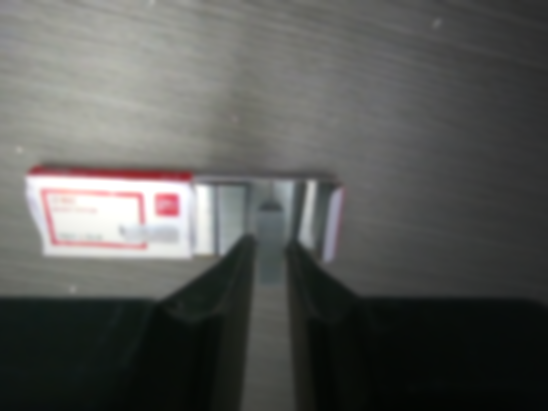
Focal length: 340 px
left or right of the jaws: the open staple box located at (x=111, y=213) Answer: Left, as far as I can tell.
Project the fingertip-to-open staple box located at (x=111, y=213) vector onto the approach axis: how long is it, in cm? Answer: Approx. 0.8 centimetres.
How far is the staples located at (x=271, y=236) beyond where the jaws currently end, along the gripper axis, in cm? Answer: Around 0.7 centimetres to go.
